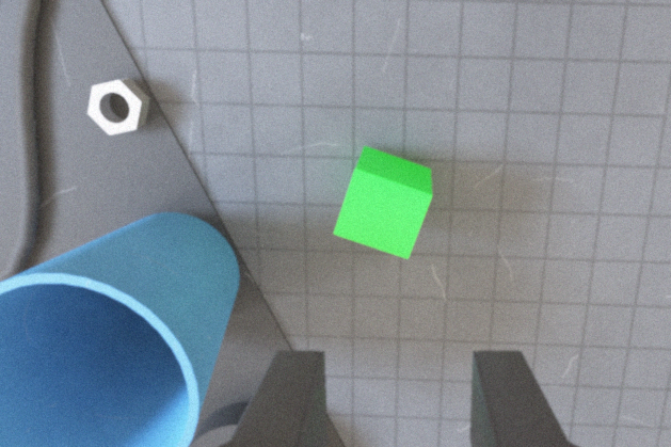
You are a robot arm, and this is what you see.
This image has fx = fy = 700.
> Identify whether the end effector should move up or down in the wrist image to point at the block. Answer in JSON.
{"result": "up"}
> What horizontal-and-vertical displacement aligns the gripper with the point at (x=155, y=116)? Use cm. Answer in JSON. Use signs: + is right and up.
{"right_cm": -10.0, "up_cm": 4.2}
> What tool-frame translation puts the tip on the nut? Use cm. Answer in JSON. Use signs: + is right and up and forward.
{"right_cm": -11.7, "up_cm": 4.4, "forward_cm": 15.0}
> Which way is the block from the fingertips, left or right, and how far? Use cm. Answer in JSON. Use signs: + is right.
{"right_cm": -0.5}
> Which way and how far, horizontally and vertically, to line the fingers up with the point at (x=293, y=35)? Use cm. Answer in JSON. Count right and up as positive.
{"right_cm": -4.1, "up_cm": 7.4}
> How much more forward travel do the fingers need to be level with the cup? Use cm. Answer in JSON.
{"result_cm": 11.9}
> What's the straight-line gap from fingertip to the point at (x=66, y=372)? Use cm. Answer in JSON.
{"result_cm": 16.9}
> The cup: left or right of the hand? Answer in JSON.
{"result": "left"}
